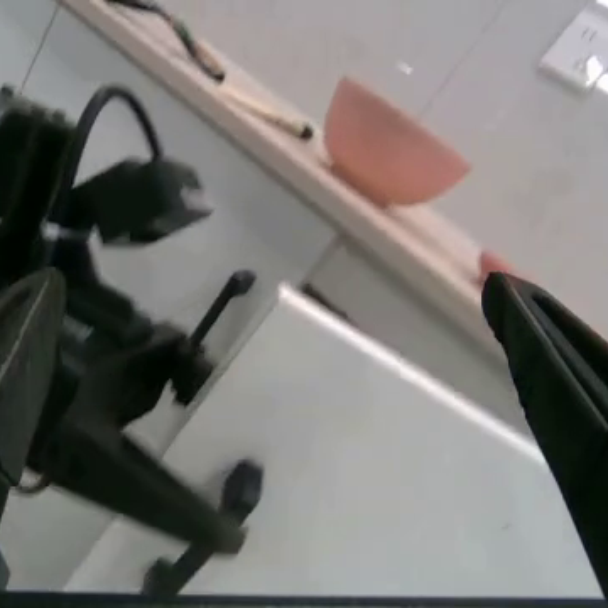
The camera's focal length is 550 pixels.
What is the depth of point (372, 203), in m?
0.499
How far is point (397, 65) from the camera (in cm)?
95.4
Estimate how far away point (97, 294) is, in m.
0.249
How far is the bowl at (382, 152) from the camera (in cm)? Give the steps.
Actual size ≈ 12.4 cm
Edges: (328, 111), (438, 195)
Apparent size = √((438 − 328)² + (195 − 111)²) = 138 px
Distance = focal length × actual size ÷ apparent size = 550 × 12.4 ÷ 138 = 49.4 cm
